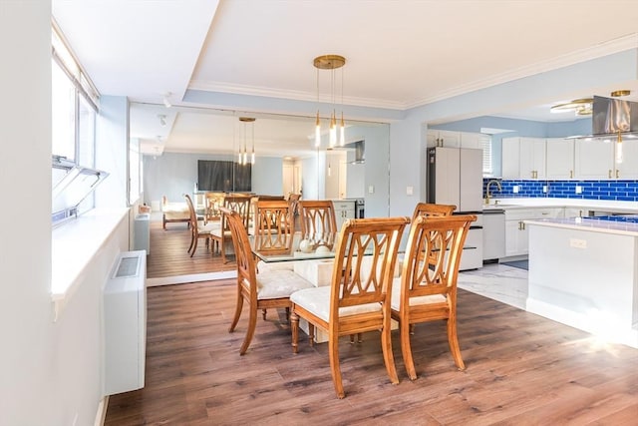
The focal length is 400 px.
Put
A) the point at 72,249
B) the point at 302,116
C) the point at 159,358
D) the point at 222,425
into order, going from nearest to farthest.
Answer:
the point at 72,249
the point at 222,425
the point at 159,358
the point at 302,116

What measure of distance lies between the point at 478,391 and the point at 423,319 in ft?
1.65

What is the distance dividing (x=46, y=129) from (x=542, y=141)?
7.42 metres

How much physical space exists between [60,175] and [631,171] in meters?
7.32

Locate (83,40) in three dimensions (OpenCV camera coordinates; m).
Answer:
(-1.52, -1.11, 2.55)

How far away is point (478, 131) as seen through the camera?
6.43 meters

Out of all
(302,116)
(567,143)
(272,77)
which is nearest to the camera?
(272,77)

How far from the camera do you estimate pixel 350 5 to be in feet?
8.53

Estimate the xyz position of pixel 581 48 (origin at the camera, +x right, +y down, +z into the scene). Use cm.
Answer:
(226, -142, 341)

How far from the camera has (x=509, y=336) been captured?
319 centimetres

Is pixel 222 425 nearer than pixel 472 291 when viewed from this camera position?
Yes

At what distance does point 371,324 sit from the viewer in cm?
242

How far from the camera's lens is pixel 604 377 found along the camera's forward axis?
251cm

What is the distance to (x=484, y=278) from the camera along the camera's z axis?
16.9 ft

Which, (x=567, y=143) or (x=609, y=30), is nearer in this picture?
(x=609, y=30)

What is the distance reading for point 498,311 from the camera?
151 inches

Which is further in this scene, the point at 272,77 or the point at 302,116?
the point at 302,116

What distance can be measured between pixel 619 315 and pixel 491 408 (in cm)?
179

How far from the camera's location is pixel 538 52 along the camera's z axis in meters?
3.52

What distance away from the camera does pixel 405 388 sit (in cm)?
237

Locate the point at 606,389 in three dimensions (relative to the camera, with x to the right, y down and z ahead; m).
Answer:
(1.71, 1.05, 2.36)

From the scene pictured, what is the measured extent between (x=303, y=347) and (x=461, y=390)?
3.73 ft

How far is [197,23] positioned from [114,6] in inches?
17.4
